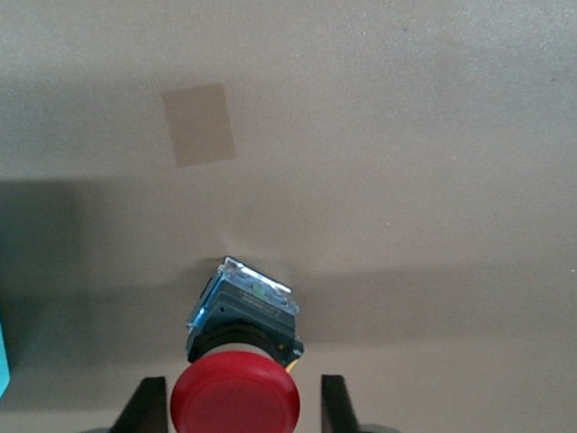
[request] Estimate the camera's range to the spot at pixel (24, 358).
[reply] By my estimate, the spot at pixel (24, 358) is 8.5 inches from the camera.
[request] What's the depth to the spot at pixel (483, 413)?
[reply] The distance between the camera and the spot at pixel (483, 413) comes out to 9.4 inches.
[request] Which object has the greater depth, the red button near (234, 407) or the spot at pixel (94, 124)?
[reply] Of the red button near (234, 407) and the spot at pixel (94, 124), the one farther from the camera is the spot at pixel (94, 124).
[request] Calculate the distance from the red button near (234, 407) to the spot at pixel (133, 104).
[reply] The Euclidean distance from the red button near (234, 407) to the spot at pixel (133, 104) measures 4.6 inches.
